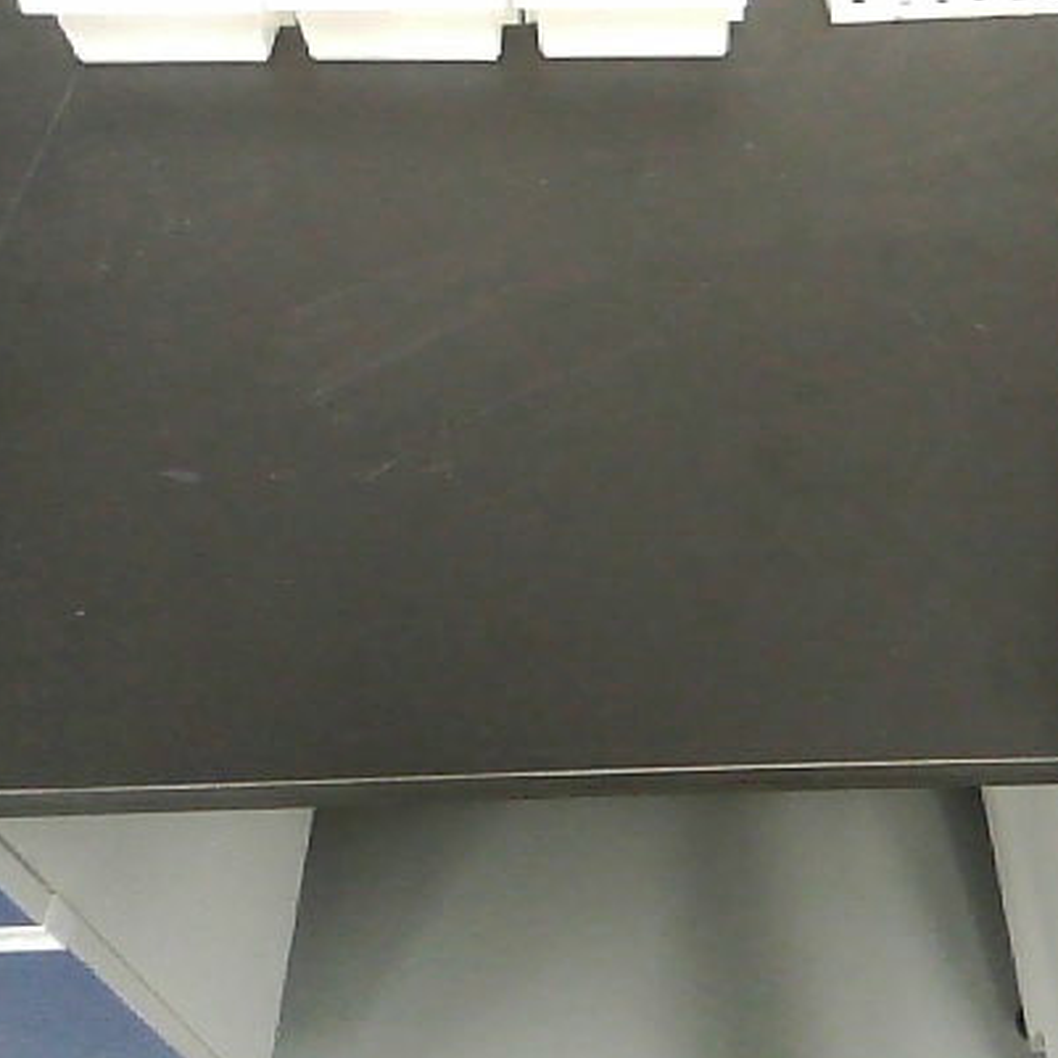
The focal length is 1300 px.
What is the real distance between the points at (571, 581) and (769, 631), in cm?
10.0
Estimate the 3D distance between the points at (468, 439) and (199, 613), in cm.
15.7
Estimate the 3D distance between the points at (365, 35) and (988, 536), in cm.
56.1
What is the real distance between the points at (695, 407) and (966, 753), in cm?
24.0
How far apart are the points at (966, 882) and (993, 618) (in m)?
0.81
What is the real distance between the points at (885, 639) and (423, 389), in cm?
28.6
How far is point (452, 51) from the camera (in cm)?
89.8
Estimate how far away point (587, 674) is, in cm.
59.3
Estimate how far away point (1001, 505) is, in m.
0.66
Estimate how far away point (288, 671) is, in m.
0.60
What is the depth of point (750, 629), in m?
0.61
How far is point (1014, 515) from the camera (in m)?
0.65
